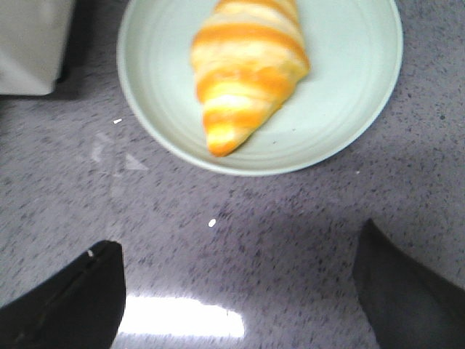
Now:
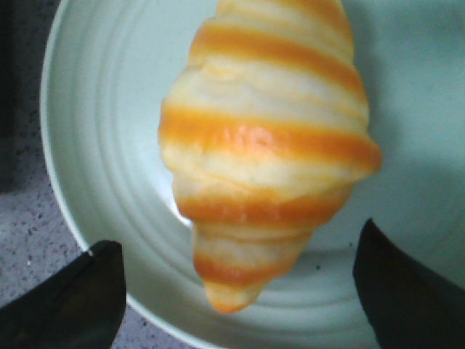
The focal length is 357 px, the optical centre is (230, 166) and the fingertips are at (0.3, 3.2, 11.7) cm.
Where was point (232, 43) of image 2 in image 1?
out of view
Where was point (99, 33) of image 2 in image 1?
[157, 7]
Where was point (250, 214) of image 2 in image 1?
[241, 76]
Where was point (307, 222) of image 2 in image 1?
[271, 90]
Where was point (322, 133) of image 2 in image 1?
[280, 33]
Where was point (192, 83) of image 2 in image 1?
[216, 16]
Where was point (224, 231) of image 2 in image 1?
[225, 88]
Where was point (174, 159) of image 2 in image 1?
[200, 54]
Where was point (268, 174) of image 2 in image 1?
[253, 50]
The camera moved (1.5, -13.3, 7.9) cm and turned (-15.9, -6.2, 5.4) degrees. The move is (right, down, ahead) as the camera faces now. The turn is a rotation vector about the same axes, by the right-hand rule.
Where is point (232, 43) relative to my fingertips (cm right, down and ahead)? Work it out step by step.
Match in image 1: out of view, so can't triangulate
Estimated depth ≈ 11.8 cm
Right of the camera = (x - centre x) * depth / focal length = (232 - 230) * 11.8 / 357 = 0.1 cm
Down from the camera = (y - centre y) * depth / focal length = (43 - 166) * 11.8 / 357 = -4.1 cm
Offset = (right, down, depth) - fingertips = (0.1, -4.1, 11.8) - (0.3, 3.2, 11.7) = (-0.2, -7.3, 0.1) cm
Between the fingers? no
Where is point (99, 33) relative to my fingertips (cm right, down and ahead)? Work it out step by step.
Match in image 1: (157, 7)
Lens distortion: small
With the camera's turn undone = (157, 7) rotated by (15.9, 6.2, -5.4) degrees = (165, -119)
Parallax in y = -119 - 33 = -152 px
Pixels from centre = -119 - 166 = -285 px
Depth = (focal length * move down - pixels from centre * move ahead) / parallax = (357 * (-13.3) - (-285) * 7.9) / (-152) = (-4748.1 - (-2251.5)) / (-152) = -2496.6 / (-152) = 16.4 cm
Right of the camera ≈ -5.9 cm
Down from the camera ≈ -6.0 cm
Offset = (right, down, depth) - fingertips = (-5.9, -6.0, 16.4) - (0.3, 3.2, 11.7) = (-6.2, -9.2, 4.7) cm
Between the fingers? no
